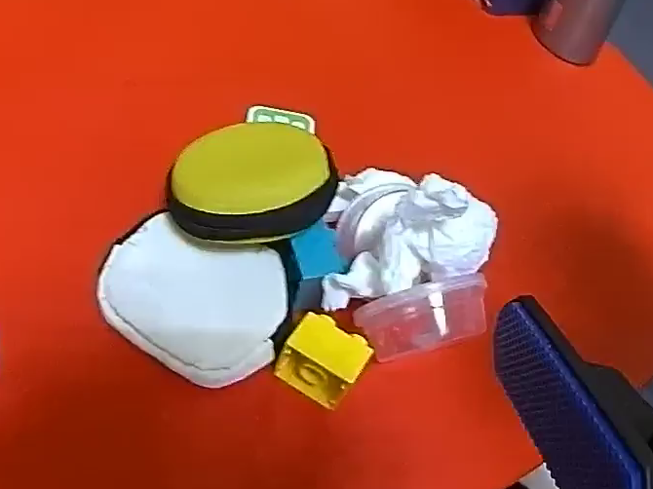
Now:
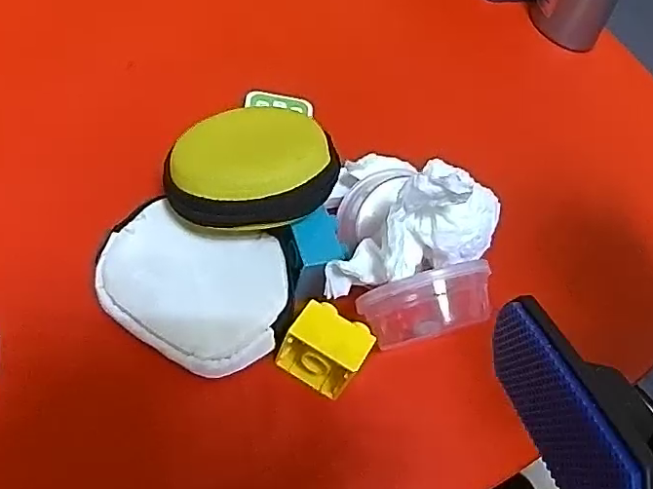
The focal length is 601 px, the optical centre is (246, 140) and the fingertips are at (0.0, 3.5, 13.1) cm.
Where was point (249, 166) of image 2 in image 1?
[250, 181]
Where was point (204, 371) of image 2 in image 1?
[204, 381]
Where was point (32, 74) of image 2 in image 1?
[39, 90]
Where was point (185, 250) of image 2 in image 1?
[187, 263]
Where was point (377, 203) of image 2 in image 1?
[375, 217]
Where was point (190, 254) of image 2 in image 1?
[191, 266]
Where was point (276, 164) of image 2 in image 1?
[276, 179]
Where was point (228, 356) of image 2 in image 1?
[228, 366]
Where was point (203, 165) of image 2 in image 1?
[204, 179]
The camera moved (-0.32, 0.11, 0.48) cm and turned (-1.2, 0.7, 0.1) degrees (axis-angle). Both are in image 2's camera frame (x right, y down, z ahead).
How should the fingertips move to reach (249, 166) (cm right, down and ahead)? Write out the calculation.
Match in image 1: (250, 181)
Lens distortion: small
Corrected for the turn = (250, 181) rotated by (1.2, -0.7, -0.1) degrees = (243, 168)
Shift in x = 243 - 249 = -6 px, too small to triangulate
Depth: about 25.2 cm
Right of the camera = (x - centre x) * depth / focal length = (249 - 246) * 25.2 / 601 = 0.1 cm
Down from the camera = (y - centre y) * depth / focal length = (166 - 140) * 25.2 / 601 = 1.1 cm
From the fingertips = (right, down, depth) - fingertips = (0.1, 1.1, 25.2) - (0.0, 3.5, 13.1) = (0.1, -2.4, 12.1) cm
Is that point where the fingertips would close? no
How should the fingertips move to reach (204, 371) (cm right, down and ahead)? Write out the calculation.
Match in image 1: (204, 381)
Lens distortion: too large to triangulate
Depth: about 22.8 cm
Right of the camera: about -1.7 cm
Down from the camera: about 9.3 cm
From the fingertips = (right, down, depth) - fingertips = (-1.7, 9.3, 22.8) - (0.0, 3.5, 13.1) = (-1.7, 5.8, 9.7) cm
Is that point where the fingertips would close? no
